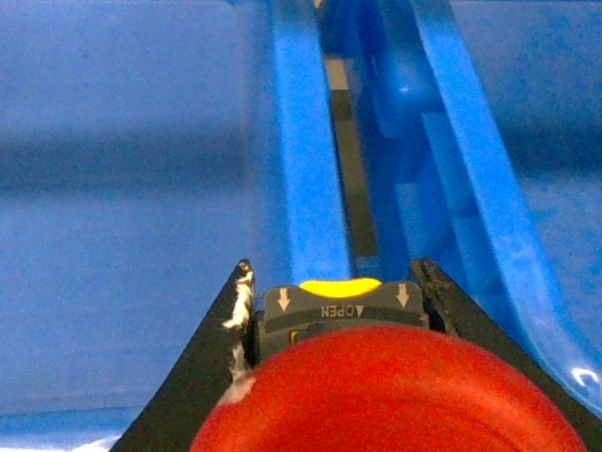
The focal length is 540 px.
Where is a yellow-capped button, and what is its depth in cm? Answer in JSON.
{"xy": [357, 286], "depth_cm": 9.0}
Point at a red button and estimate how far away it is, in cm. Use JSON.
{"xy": [380, 395], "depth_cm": 6.0}
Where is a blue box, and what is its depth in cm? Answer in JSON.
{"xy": [525, 88], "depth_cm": 39.4}
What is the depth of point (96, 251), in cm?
30.3
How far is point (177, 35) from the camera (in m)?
0.383
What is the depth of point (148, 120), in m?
0.350
